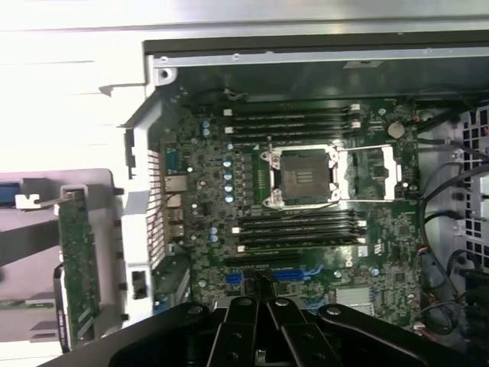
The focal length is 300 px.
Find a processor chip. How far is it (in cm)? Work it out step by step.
Pixel: (304, 173)
Endpoints: (281, 177), (329, 174)
Size in the image = √((329 - 281)² + (177 - 174)²) = 48 px
Physical size ≈ 5.8 cm
Distance = focal length · physical size / size in the image = 300 · 5.8 / 48 = 36.2 cm
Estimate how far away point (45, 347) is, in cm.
37.4
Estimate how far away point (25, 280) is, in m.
0.365
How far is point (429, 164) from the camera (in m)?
0.376
